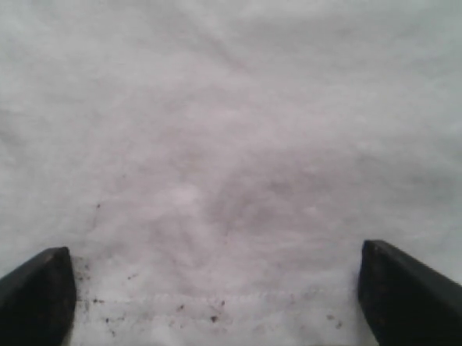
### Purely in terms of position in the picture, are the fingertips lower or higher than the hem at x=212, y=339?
higher

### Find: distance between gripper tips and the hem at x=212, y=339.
2.1 cm

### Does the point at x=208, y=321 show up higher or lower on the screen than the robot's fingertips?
lower

